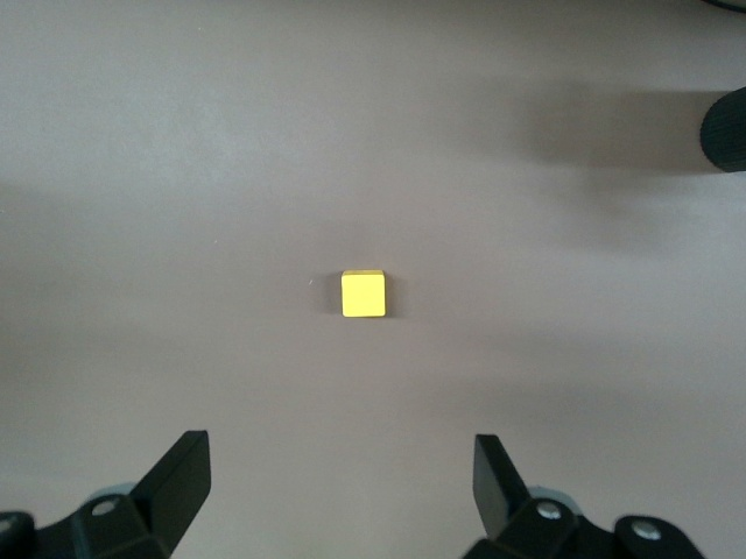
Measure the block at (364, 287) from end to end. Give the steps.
Physical size ≈ 5.5 cm
Edges: (364, 270), (364, 317)
Size in pixels = 317 - 270 = 47 px
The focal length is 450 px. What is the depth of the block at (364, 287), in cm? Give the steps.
Distance = focal length · physical size / size in pixels = 450 · 5.5 / 47 = 52.7 cm
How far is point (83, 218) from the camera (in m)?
0.57
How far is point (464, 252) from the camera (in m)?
0.57
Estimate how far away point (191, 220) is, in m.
0.57
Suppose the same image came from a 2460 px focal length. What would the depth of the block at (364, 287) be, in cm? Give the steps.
Distance = focal length · physical size / size in pixels = 2460 · 5.5 / 47 = 287.9 cm
